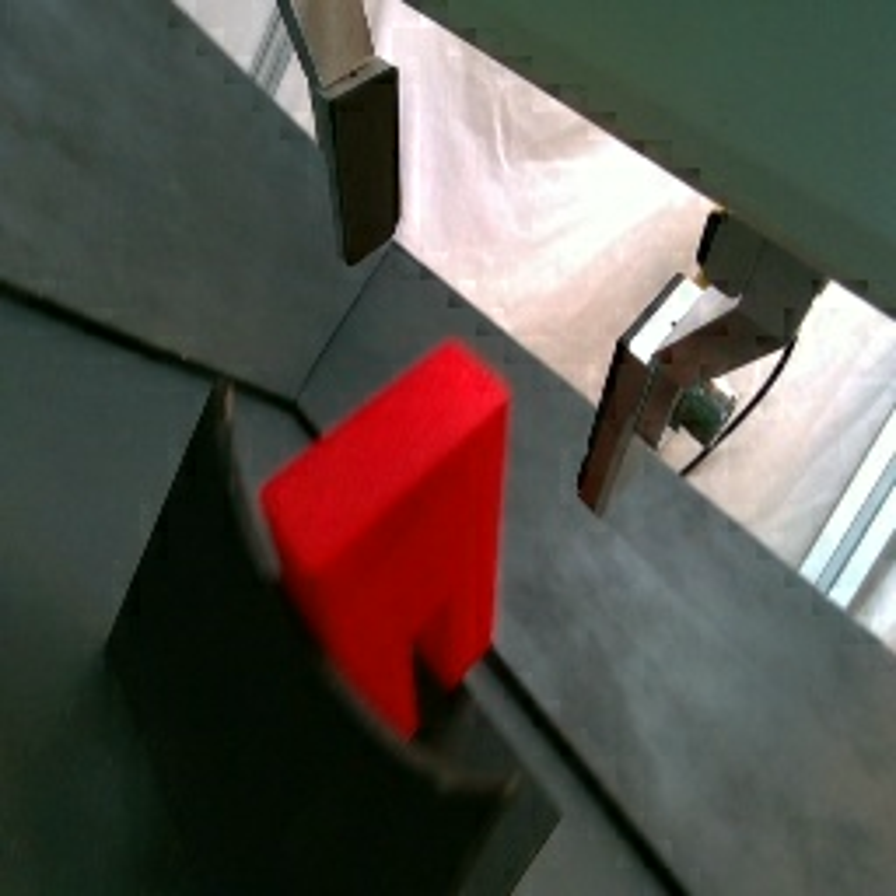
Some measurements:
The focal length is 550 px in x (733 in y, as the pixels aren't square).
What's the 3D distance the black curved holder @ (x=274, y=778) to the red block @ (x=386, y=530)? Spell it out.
fifty-three millimetres
